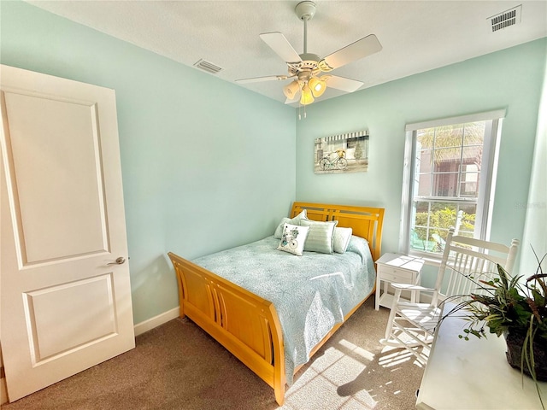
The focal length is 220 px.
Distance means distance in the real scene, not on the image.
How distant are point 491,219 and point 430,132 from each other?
1.12m

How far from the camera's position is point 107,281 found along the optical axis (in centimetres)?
188

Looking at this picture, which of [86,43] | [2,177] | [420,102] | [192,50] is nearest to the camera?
[2,177]

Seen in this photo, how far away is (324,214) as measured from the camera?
11.0ft

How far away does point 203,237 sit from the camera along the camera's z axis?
2.69 metres

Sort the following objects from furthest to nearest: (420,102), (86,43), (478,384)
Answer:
(420,102), (86,43), (478,384)

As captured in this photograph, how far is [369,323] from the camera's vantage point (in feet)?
7.93

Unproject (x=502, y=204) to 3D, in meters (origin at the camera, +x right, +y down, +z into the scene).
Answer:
(2.24, 0.00, 2.18)

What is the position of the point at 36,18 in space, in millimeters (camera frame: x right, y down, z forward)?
(-1738, -1368, 1631)

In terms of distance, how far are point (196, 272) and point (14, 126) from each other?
161cm

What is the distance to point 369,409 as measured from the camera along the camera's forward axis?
150 cm

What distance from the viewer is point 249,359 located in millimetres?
1727

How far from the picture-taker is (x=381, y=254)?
302 centimetres

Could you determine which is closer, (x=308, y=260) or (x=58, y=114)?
(x=58, y=114)

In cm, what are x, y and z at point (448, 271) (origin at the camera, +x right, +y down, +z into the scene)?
(195, 74, 248)

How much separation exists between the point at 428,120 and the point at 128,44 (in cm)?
319

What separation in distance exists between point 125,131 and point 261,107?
5.96 feet

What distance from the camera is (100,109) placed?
177 cm

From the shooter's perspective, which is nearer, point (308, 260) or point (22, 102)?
point (22, 102)

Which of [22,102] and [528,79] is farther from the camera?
[528,79]

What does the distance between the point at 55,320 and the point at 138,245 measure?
2.53 feet

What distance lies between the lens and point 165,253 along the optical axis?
2.39 meters

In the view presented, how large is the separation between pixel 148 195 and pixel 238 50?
166 centimetres
